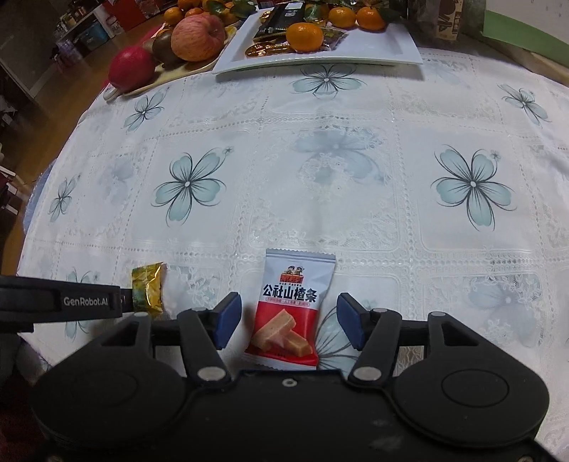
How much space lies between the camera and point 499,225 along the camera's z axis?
160mm

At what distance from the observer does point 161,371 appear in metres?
0.052

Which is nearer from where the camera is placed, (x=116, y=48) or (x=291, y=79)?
(x=291, y=79)

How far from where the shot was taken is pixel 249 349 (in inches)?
6.26

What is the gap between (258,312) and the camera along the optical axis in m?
0.165

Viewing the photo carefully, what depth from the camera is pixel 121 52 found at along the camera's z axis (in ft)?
0.917

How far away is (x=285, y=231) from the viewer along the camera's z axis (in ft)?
0.632

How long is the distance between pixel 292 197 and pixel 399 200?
82 millimetres

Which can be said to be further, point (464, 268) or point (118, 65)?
point (118, 65)

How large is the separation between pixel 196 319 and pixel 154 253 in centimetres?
14.8

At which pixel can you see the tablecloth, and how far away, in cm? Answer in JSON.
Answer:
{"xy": [320, 170], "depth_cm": 20.7}

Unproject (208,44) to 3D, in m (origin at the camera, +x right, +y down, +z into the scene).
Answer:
(-0.113, -0.256, 0.283)

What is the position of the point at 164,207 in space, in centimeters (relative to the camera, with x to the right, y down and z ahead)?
(-11.7, -2.4, 22.5)

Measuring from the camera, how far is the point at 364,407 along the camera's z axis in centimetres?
4.6

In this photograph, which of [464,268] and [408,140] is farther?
[408,140]

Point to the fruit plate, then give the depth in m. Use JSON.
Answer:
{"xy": [170, 76], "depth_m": 0.326}

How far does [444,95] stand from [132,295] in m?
0.348

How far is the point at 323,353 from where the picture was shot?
0.155 metres

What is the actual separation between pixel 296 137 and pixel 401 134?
0.305 feet
